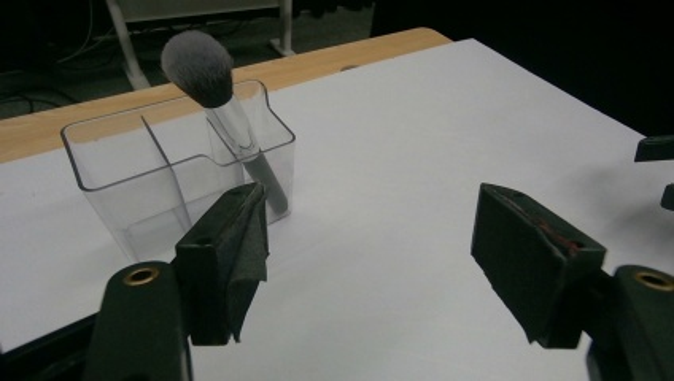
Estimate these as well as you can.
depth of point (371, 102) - 44 centimeters
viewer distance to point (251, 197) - 9 centimeters
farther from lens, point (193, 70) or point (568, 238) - point (193, 70)
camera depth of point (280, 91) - 43 centimeters
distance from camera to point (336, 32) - 208 centimeters
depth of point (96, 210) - 19 centimeters
